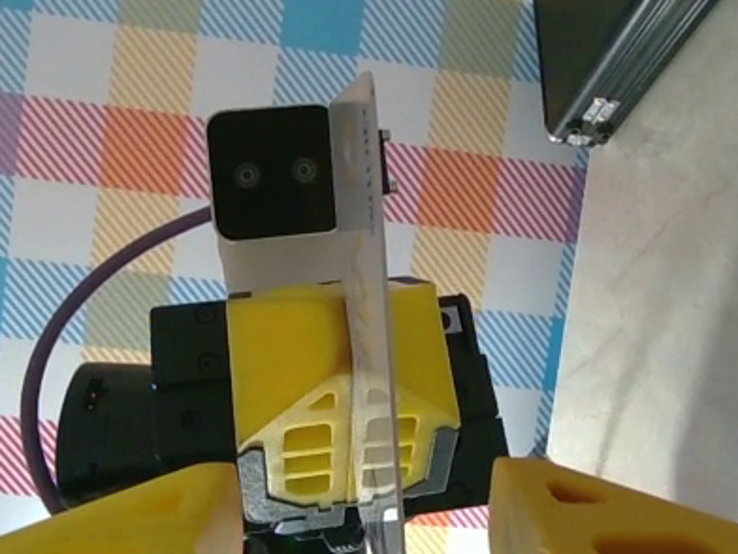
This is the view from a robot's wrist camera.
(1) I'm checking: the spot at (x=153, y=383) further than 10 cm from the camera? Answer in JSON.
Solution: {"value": true}
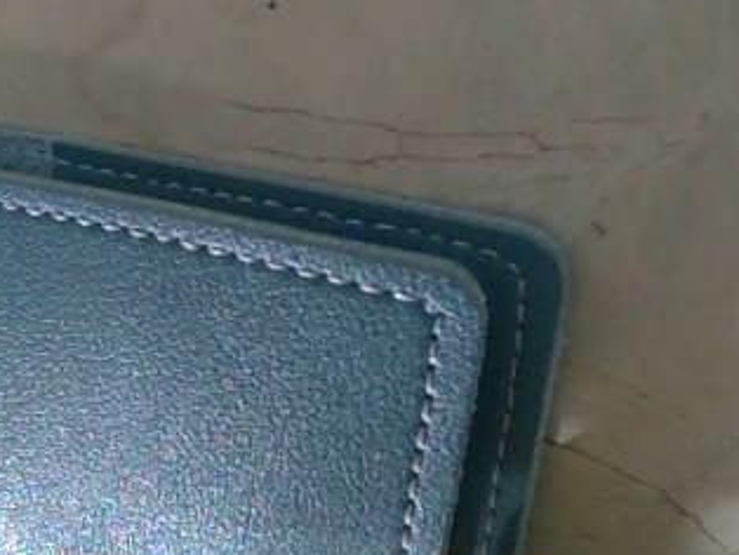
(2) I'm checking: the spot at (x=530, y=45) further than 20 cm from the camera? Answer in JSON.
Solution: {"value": false}
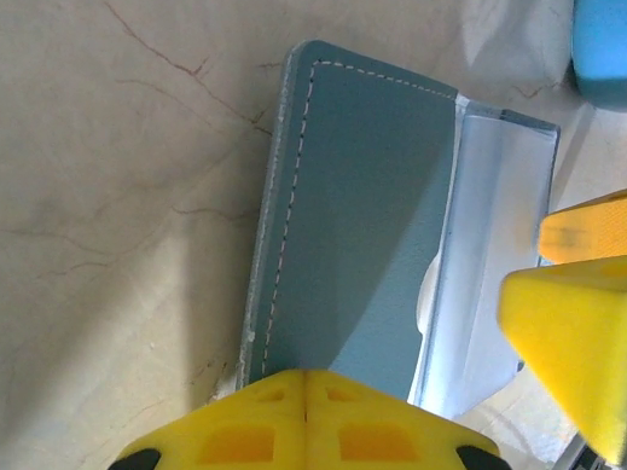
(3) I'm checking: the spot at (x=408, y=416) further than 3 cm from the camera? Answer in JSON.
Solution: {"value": true}
